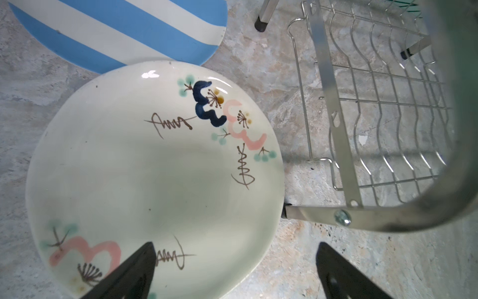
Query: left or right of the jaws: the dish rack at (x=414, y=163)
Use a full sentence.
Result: From the hand's current position, the dish rack at (x=414, y=163) is to the right.
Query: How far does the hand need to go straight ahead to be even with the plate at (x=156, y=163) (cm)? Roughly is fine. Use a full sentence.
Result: Measured along the approach axis, the fingertips are short of the plate at (x=156, y=163) by 7 cm.
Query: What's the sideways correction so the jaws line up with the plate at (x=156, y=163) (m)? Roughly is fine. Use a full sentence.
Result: The horizontal offset in the image from the tool tip to the plate at (x=156, y=163) is 0.07 m left.
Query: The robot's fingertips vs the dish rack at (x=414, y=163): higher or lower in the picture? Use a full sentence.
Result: The robot's fingertips are lower in the picture.
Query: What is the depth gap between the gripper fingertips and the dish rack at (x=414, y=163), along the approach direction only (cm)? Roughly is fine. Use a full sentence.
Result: Along the tool axis, the dish rack at (x=414, y=163) sits beyond the tool tip by 17 cm.
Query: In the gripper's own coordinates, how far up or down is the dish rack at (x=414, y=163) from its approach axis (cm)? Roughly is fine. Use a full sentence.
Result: The up/down move of the end effector in its own frame that lines it up with the dish rack at (x=414, y=163) is 5 cm down.
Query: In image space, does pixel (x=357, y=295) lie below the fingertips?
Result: Yes.
